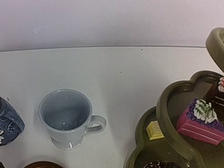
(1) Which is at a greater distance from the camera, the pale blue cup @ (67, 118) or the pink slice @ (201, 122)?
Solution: The pale blue cup, it's more distant.
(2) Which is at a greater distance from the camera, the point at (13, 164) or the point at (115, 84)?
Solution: The point at (115, 84), it's more distant.
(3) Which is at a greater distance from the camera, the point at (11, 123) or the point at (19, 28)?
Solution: The point at (19, 28), it's more distant.
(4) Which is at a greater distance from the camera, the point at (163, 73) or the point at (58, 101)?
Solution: The point at (163, 73), it's more distant.
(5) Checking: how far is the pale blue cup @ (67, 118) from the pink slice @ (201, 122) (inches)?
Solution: ~9.3 inches
